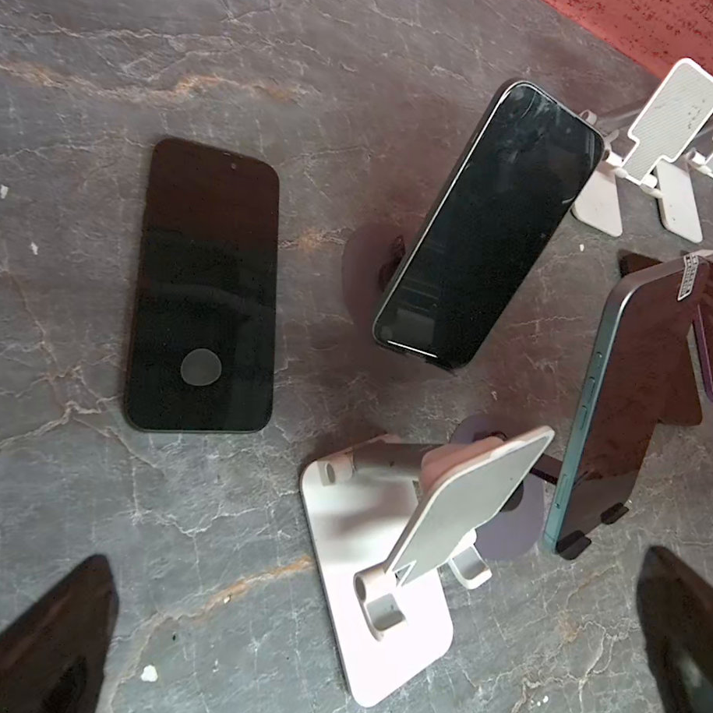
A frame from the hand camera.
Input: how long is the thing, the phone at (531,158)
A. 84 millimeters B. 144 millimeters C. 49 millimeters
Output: B
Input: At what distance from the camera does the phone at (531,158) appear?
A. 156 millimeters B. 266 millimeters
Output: B
